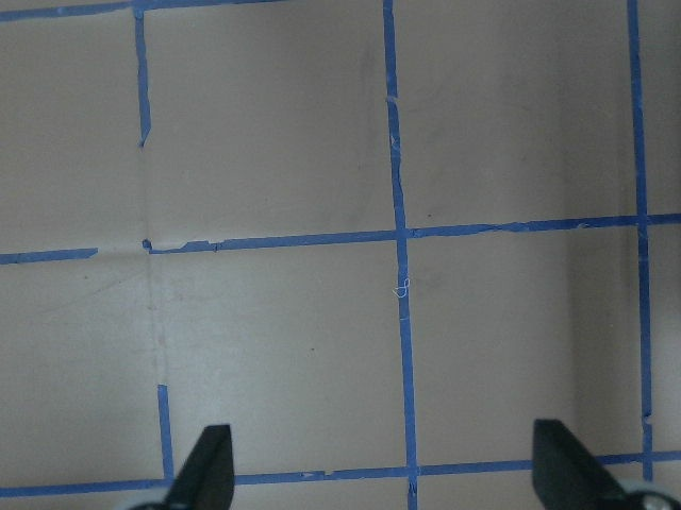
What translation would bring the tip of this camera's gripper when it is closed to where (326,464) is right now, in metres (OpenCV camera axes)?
(-0.028, 0.154, 0.338)

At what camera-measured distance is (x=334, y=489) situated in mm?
499

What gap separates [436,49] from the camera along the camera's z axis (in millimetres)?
479

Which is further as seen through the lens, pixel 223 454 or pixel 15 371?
pixel 15 371

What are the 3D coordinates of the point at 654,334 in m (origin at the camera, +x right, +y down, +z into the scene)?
(0.310, 0.079, 0.490)

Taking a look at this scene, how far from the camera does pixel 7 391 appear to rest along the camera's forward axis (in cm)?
49.7

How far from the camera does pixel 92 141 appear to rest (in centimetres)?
48.5

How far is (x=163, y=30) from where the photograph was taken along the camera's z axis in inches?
18.90

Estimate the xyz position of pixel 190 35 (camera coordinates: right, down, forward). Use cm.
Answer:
(-14.7, -21.4, 48.0)

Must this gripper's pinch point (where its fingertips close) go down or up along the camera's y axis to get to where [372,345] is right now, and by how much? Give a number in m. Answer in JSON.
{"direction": "down", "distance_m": 0.033}

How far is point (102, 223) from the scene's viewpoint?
0.489 metres

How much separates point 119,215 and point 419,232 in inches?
11.67

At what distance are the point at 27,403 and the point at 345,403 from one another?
0.322 meters

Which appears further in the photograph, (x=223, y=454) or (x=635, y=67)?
(x=635, y=67)

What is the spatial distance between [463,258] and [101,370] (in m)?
0.378

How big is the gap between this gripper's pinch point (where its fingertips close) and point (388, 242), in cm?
33.7

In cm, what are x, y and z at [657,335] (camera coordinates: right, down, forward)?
(31.2, 8.0, 49.0)

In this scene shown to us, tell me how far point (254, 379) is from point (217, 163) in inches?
8.60

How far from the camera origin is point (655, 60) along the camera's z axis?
47.8 cm

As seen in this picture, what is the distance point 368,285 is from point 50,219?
0.322m

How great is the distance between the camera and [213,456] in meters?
0.126

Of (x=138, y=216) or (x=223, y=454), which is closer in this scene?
(x=223, y=454)

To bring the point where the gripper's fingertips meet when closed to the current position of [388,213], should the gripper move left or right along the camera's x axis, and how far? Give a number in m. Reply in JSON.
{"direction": "right", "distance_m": 0.034}

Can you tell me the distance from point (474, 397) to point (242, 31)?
1.401 ft

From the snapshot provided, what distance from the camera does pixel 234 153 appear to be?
48.5 cm
